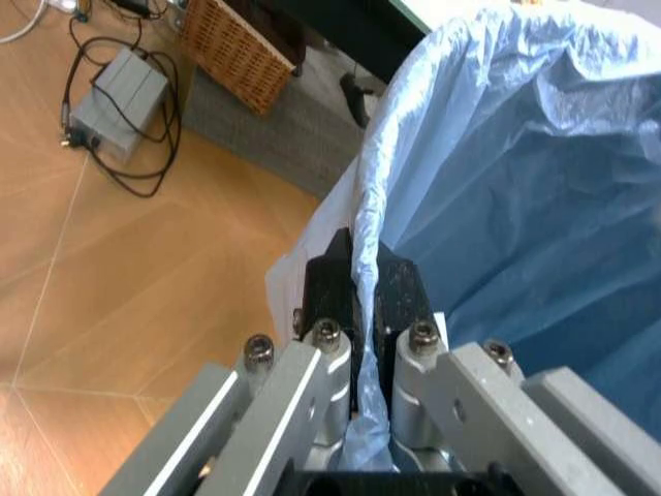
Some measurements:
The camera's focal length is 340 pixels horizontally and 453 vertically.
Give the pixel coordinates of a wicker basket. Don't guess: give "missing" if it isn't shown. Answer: (235, 54)
